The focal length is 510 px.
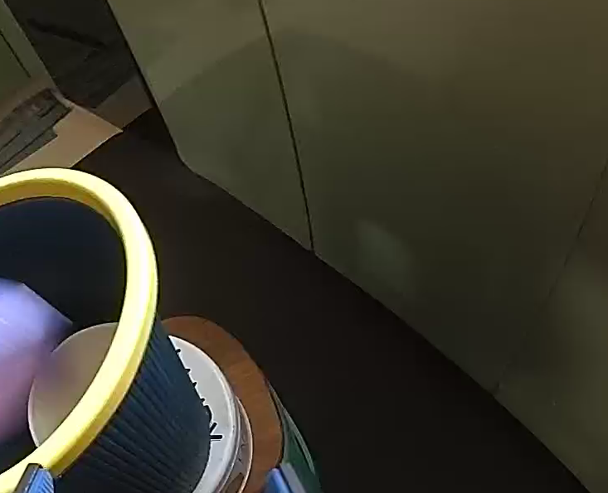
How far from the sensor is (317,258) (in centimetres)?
101.4

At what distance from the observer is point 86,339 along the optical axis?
1.243ft

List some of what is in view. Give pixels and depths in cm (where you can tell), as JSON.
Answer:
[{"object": "green stool", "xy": [296, 464]}, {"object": "bin", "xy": [80, 189], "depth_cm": 28.8}]

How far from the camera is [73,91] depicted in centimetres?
134.4

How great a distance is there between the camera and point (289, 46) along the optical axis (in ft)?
1.91

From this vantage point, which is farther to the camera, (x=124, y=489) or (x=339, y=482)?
(x=339, y=482)

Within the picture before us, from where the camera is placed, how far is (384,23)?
0.45 m

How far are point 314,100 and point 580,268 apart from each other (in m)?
0.36

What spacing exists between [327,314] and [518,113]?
60.6cm

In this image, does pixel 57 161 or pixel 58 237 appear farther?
pixel 57 161

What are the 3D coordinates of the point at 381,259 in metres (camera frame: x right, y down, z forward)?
(0.121, 0.017, 0.784)

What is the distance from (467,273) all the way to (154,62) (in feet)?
2.10

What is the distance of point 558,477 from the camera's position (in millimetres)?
715

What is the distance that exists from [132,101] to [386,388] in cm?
81.7

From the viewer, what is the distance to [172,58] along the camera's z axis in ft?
2.65

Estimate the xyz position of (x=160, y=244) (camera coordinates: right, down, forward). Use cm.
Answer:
(-31.2, -0.8, 109.0)

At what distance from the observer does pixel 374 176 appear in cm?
64.9

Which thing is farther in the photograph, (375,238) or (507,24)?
(375,238)
